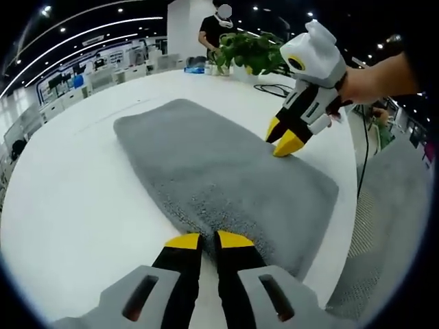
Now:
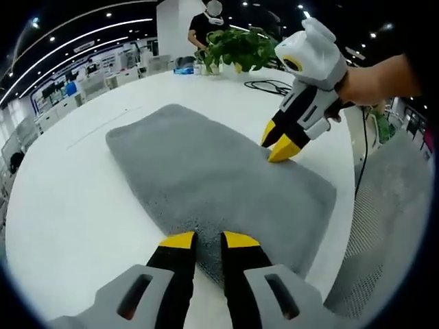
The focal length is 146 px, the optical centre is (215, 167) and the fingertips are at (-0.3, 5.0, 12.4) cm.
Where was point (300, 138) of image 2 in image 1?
[303, 133]
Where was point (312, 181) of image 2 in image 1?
[315, 177]
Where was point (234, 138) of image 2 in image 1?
[241, 132]
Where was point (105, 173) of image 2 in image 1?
[113, 158]
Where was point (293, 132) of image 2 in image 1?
[296, 127]
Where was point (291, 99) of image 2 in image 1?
[294, 97]
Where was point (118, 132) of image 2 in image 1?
[126, 120]
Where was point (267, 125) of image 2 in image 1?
[272, 122]
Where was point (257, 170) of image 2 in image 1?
[262, 163]
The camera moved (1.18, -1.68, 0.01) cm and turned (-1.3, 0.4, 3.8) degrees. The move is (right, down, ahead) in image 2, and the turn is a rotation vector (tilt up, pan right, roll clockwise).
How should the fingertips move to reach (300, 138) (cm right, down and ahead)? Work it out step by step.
Same point in image 1: (303, 133)
Lens distortion: too large to triangulate
Estimated depth ≈ 15.5 cm
Right of the camera ≈ 10.3 cm
Down from the camera ≈ -3.5 cm
From the fingertips = (right, down, depth) − fingertips = (10.3, -3.5, 15.5) − (-0.3, 5.0, 12.4) = (10.6, -8.5, 3.1) cm
Between the fingers? no
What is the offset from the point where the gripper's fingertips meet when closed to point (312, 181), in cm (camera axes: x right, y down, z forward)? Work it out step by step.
Same point in image 1: (315, 177)
Lens distortion: too large to triangulate
Estimated depth ≈ 16.7 cm
Right of the camera ≈ 13.2 cm
Down from the camera ≈ 2.0 cm
From the fingertips = (right, down, depth) − fingertips = (13.2, 2.0, 16.7) − (-0.3, 5.0, 12.4) = (13.5, -3.0, 4.3) cm
Between the fingers? no
